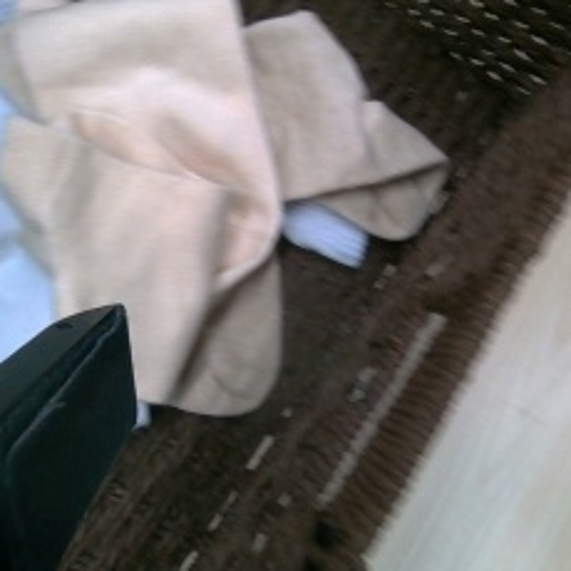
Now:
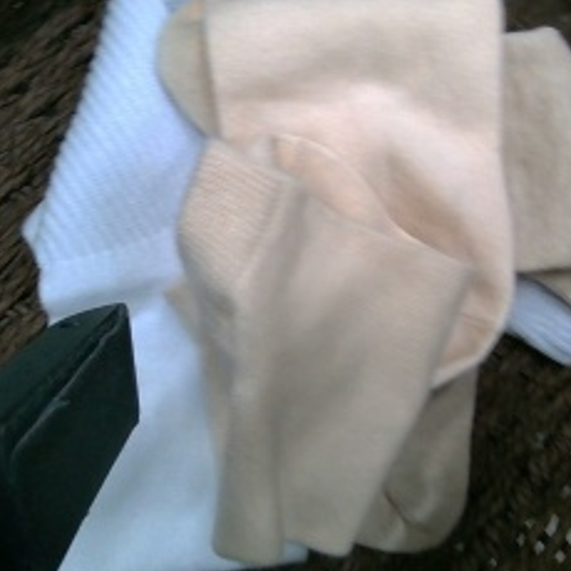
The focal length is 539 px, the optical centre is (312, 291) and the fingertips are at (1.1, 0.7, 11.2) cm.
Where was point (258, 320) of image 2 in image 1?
[62, 235]
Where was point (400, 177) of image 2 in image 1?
[181, 133]
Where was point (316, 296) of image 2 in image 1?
[109, 218]
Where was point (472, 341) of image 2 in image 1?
[255, 248]
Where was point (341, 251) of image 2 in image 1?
[125, 185]
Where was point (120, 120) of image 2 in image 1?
out of view
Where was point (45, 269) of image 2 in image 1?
out of view
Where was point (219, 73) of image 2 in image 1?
[29, 70]
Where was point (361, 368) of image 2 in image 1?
[153, 267]
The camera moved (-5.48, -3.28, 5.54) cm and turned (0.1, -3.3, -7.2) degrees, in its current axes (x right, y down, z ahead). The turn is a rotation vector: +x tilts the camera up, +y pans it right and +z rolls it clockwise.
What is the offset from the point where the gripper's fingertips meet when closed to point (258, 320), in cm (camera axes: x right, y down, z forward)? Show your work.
In image 1: (62, 235)
Lens distortion: small
Without the rotation = (62, 235) rotated by (-0.1, 3.3, 7.2) degrees = (107, 209)
Disparity in x = 107 − 258 = -151 px
Pixels from centre = 107 − 312 = -205 px
Depth = (focal length × move right − pixels from centre × move ahead) ÷ disparity = (539 × (-5.48) − (-205) × 5.54) ÷ (-151) = (-2953.72 − (-1135.7)) ÷ (-151) = -1818.02 ÷ (-151) = 12.0 cm
Right of the camera = (x − centre x) × depth ÷ focal length = (258 − 312) × 12.0 ÷ 539 = -1.2 cm
Down from the camera = (y − centre y) × depth ÷ focal length = (320 − 291) × 12.0 ÷ 539 = 0.6 cm
Offset = (right, down, depth) − fingertips = (-1.2, 0.6, 12.0) − (1.1, 0.7, 11.2) = (-2.3, -0.1, 0.8) cm
Between the fingers? maybe
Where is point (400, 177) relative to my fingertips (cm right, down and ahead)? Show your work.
In image 1: (181, 133)
Lens distortion: small
Without the rotation = (181, 133) rotated by (-0.1, 3.3, 7.2) degrees = (234, 123)
Disparity in x = 234 − 400 = -166 px
Pixels from centre = 234 − 312 = -78 px
Depth = (focal length × move right − pixels from centre × move ahead) ÷ disparity = (539 × (-5.48) − (-78) × 5.54) ÷ (-166) = (-2953.72 − (-432.12)) ÷ (-166) = -2521.6 ÷ (-166) = 15.2 cm
Right of the camera = (x − centre x) × depth ÷ focal length = (400 − 312) × 15.2 ÷ 539 = 2.5 cm
Down from the camera = (y − centre y) × depth ÷ focal length = (177 − 291) × 15.2 ÷ 539 = -3.2 cm
Offset = (right, down, depth) − fingertips = (2.5, -3.2, 15.2) − (1.1, 0.7, 11.2) = (1.4, -3.9, 4.0) cm
Between the fingers? no
